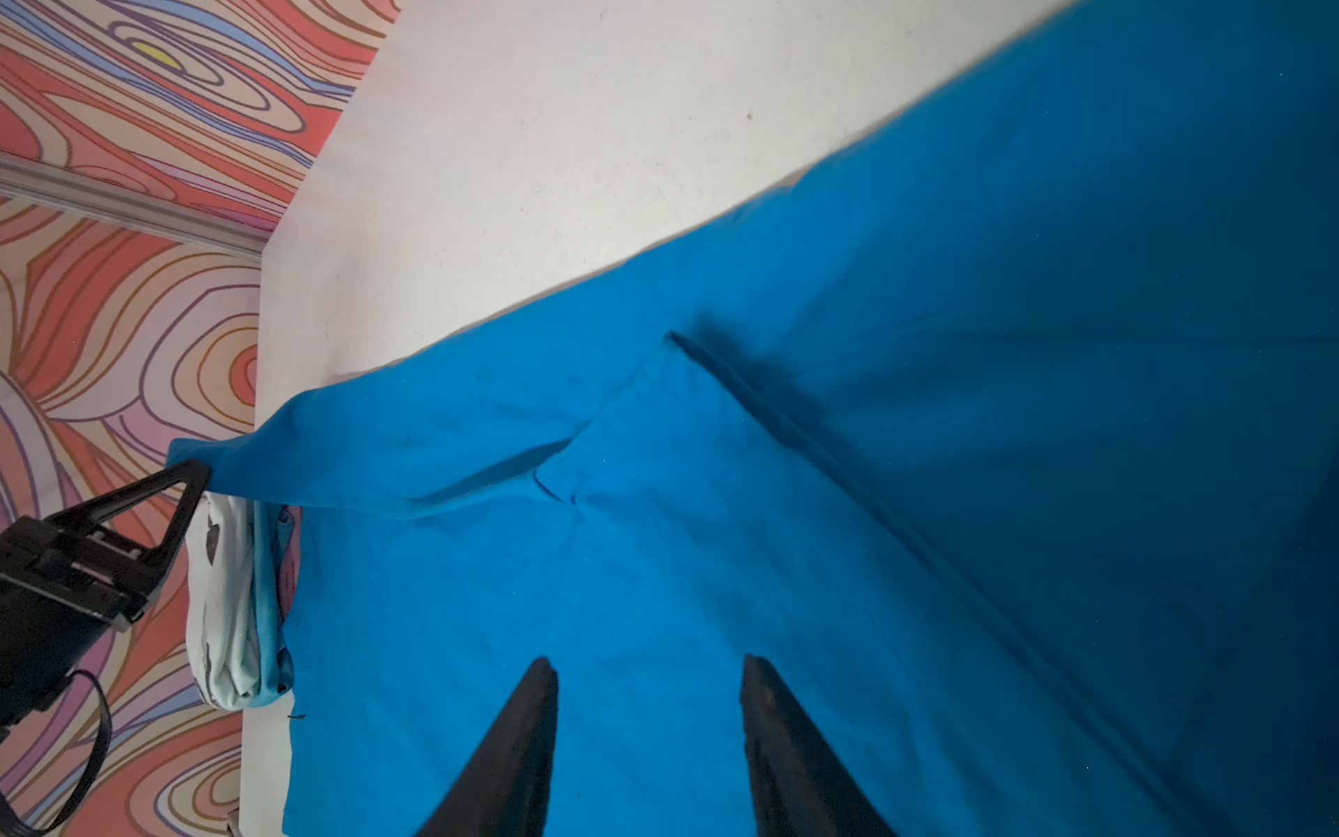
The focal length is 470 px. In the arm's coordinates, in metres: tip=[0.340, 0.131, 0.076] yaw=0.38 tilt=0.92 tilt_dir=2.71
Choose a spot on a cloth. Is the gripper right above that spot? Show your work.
Cloth: pixel (959, 463)
Going straight down, the gripper lands at: (766, 626)
Offset right in the picture: about 0.051 m
Offset up in the picture: about 0.042 m
Picture right, in the arm's axes = (cos(yaw), sin(yaw)) = (cos(0.38), sin(0.38)) = (0.929, 0.371)
Picture up, in the arm's axes = (-sin(yaw), cos(yaw)) = (-0.371, 0.929)
Move = offset right * picture right + offset up * picture up = 0.051 * (0.929, 0.371) + 0.042 * (-0.371, 0.929) = (0.032, 0.058) m
New position = tip + move = (0.340, 0.131) + (0.032, 0.058) = (0.372, 0.189) m
Length of the move = sqrt(0.032^2 + 0.058^2) = 0.066 m
Lined up (within 0.02 m)? 0.066 >= 0.02, so no
